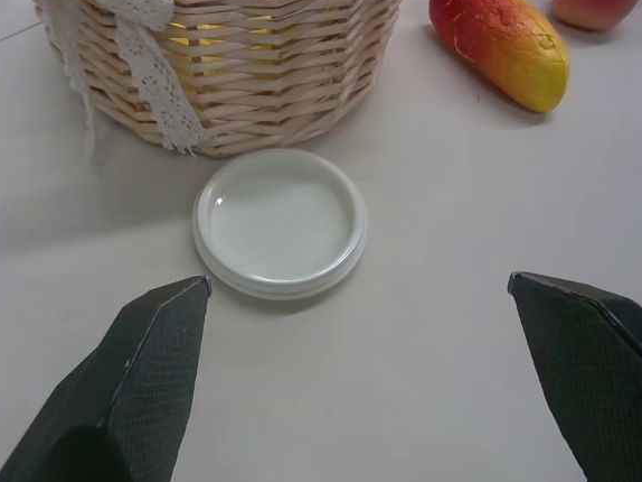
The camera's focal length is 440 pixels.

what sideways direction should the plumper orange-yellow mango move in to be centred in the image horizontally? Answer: Left
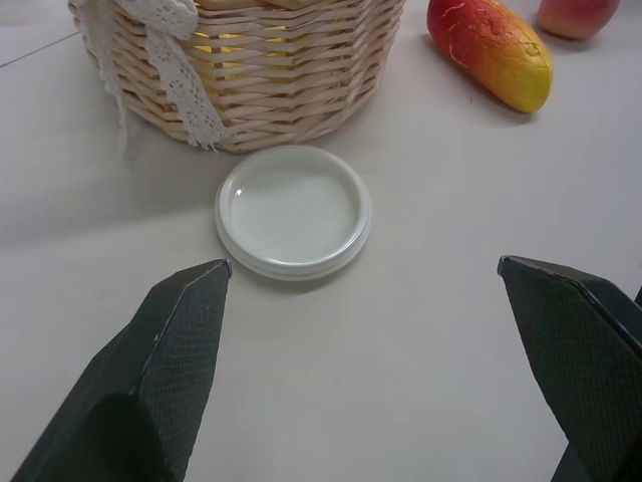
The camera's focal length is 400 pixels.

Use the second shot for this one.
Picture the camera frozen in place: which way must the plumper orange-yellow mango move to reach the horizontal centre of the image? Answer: Left
